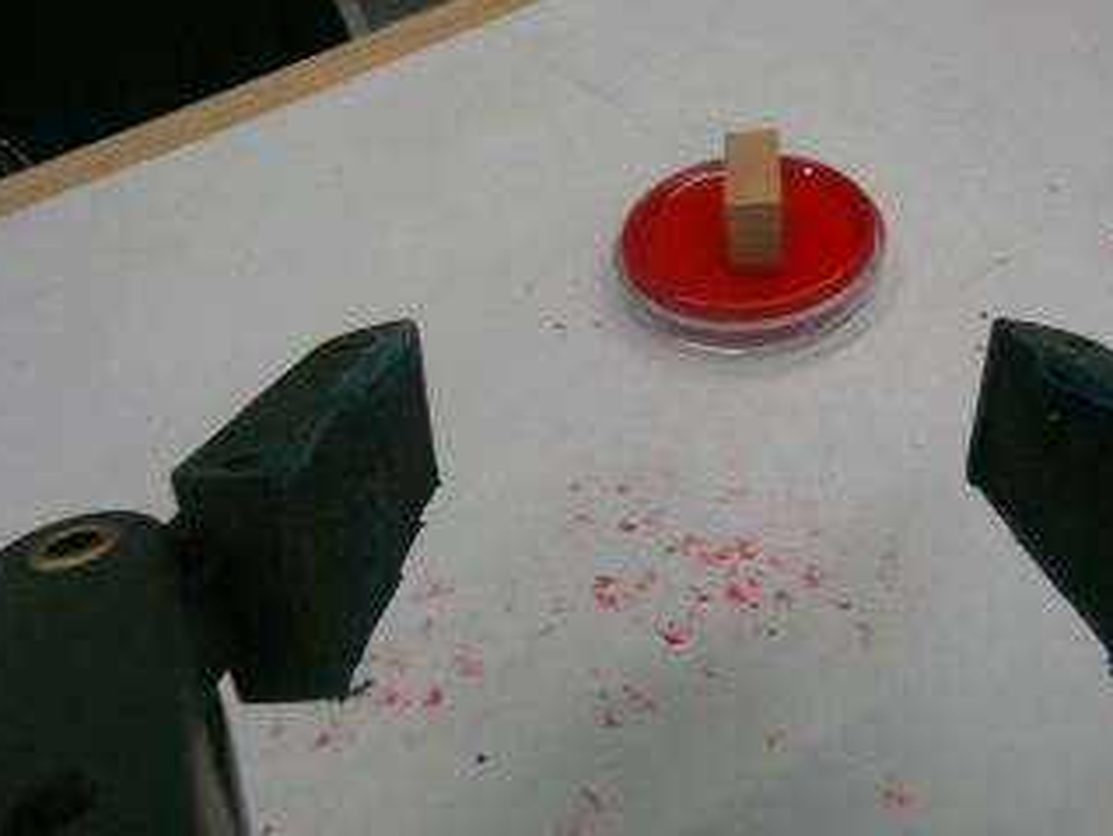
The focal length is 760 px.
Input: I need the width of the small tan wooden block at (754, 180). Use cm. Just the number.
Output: 1.5
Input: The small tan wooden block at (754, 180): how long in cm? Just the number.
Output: 4.0
